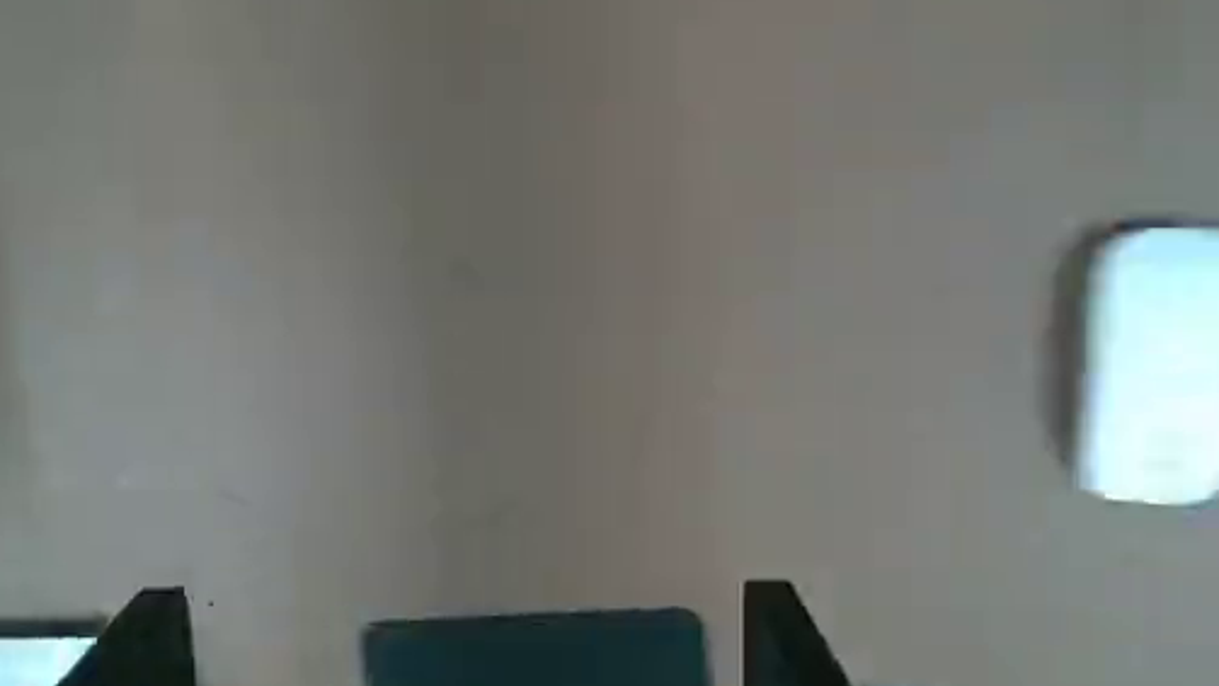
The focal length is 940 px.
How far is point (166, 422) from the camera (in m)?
0.449
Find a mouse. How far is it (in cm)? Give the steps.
Position in the image: (1166, 362)
Edge pixels: (1166, 505), (1188, 227)
Size in pixels = √((1188 − 1166)² + (505 − 227)²) = 279 px
True size ≈ 11.3 cm
Distance = focal length × true size / size in pixels = 940 × 11.3 / 279 = 38.1 cm
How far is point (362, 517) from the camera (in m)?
0.439
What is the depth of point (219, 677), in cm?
46.4
